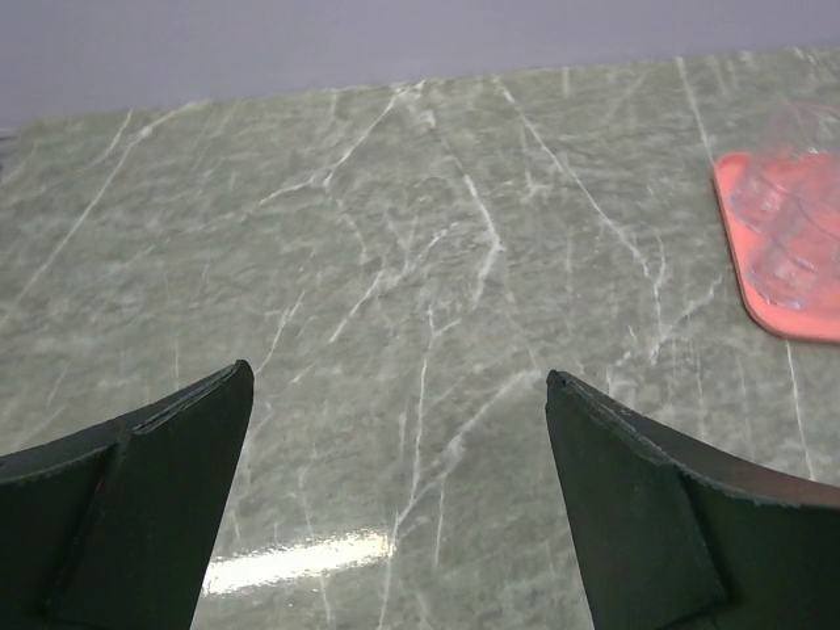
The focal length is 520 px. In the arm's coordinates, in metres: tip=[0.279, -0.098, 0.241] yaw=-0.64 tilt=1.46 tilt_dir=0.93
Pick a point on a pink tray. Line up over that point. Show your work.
Pink tray: at (785, 322)
Going straight down, the gripper lands at: (394, 533)
Error right in the image ~ 0.324 m
Error up in the image ~ 0.171 m
Image right, in the arm's axes = (cos(yaw), sin(yaw)) = (cos(-0.64), sin(-0.64)) = (0.802, -0.597)
Image up, in the arm's axes = (-sin(yaw), cos(yaw)) = (0.597, 0.802)
Move = error right * image right + error up * image up = 0.324 * (0.802, -0.597) + 0.171 * (0.597, 0.802) = (0.362, -0.056) m
New position = tip + move = (0.279, -0.098) + (0.362, -0.056) = (0.641, -0.154) m
Distance to move = sqrt(0.362**2 + (-0.056)**2) = 0.366 m
Lined up before moving (within 0.02 m)? 0.366 >= 0.02, so no
